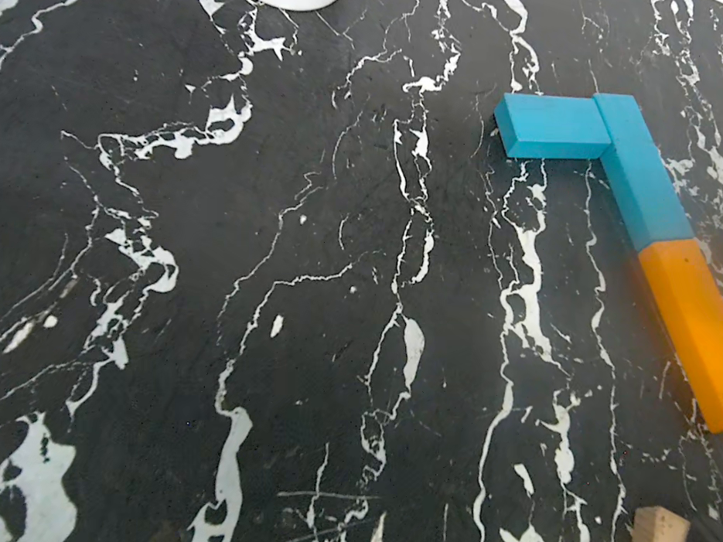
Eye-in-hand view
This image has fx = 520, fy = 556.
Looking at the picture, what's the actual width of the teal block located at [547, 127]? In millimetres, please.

around 32 mm

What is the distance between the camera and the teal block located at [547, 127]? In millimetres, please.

around 272 mm

